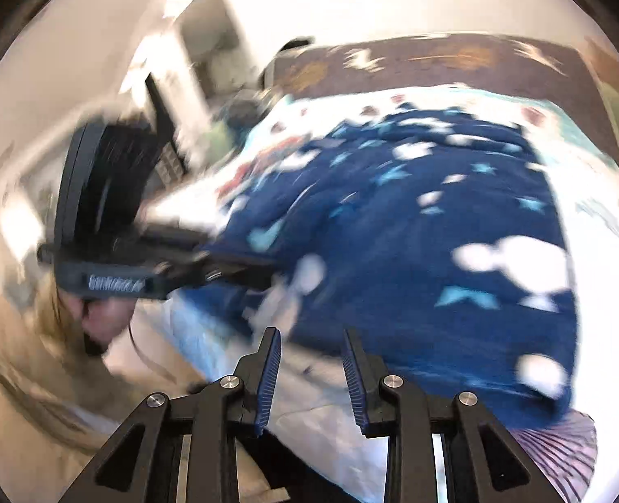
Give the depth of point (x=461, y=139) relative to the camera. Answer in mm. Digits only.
315
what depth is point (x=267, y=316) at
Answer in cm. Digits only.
18.6
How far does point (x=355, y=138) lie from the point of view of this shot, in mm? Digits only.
436
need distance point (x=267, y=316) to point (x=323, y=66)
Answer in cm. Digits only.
151.8
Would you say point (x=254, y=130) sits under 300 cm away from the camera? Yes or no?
yes
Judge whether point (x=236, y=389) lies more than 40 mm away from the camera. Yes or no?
yes
